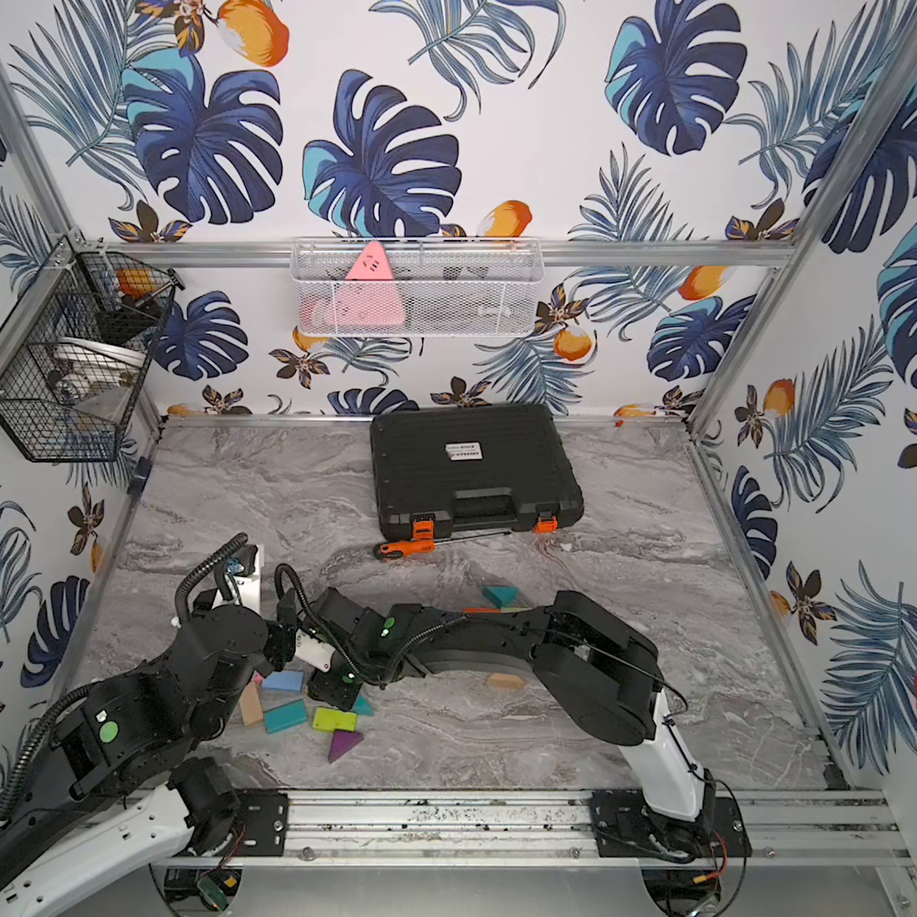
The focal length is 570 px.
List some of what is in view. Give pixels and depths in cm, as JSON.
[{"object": "aluminium base rail", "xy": [325, 827], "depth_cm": 77.2}, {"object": "black corner bracket", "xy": [145, 464], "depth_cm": 116.3}, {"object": "black wire basket", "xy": [59, 380], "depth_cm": 84.9}, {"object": "teal rectangular block", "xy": [286, 716], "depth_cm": 84.7}, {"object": "black plastic tool case", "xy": [444, 468], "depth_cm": 108.5}, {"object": "purple triangle block", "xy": [342, 741], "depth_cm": 81.6}]
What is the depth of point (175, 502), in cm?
111.0
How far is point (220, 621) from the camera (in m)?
0.495
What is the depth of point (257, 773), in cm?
80.7
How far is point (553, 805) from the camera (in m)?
0.787
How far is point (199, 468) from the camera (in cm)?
116.5
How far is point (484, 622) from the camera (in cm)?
59.7
